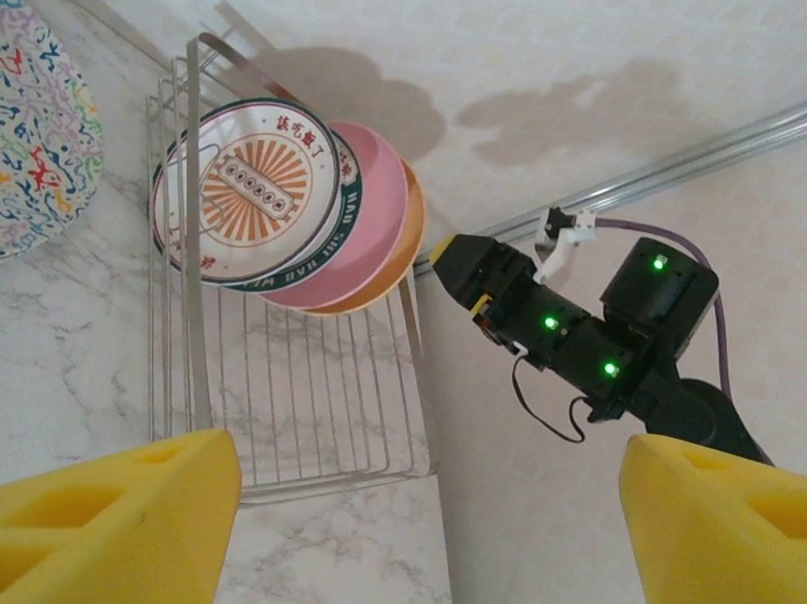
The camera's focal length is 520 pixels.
how far do I still have to push forward to be even with the speckled plate at (51, 143)
[A] 21cm [B] 53cm [C] 33cm
-> C
how far left or right do the fingers have to go to be in line with the speckled plate at (51, 143)
[A] right by 30cm [B] left by 30cm
-> B
